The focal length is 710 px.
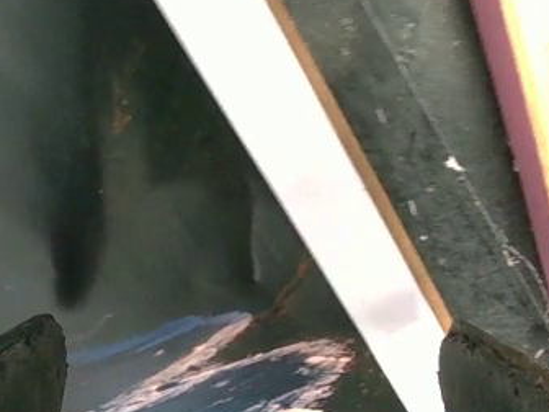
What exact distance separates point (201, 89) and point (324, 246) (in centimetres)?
4.3

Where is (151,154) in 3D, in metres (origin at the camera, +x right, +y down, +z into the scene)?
(-0.024, -0.010, 0.138)

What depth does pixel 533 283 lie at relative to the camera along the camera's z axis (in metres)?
0.17

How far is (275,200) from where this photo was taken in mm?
145

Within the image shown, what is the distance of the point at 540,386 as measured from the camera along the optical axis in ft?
0.33

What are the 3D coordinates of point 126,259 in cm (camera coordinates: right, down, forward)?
(-3.2, 1.1, 14.9)

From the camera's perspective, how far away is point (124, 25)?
0.412 feet

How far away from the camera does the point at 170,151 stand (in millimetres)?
138

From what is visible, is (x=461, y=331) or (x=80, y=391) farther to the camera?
(x=80, y=391)

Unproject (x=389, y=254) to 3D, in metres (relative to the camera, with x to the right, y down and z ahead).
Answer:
(0.025, 0.011, 0.154)

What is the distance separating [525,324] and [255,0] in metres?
0.10

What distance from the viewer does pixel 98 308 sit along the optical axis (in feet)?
0.51

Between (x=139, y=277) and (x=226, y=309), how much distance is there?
0.068 ft

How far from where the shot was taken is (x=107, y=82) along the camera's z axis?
0.427 ft

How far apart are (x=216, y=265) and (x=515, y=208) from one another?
6.7cm

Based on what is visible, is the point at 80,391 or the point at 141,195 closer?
the point at 141,195

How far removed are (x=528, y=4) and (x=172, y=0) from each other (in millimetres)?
63

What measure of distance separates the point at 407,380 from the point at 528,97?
0.07 metres

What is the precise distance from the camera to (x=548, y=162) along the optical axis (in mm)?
144

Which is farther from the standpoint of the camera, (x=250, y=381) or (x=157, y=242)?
(x=250, y=381)

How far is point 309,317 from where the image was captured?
0.16 metres
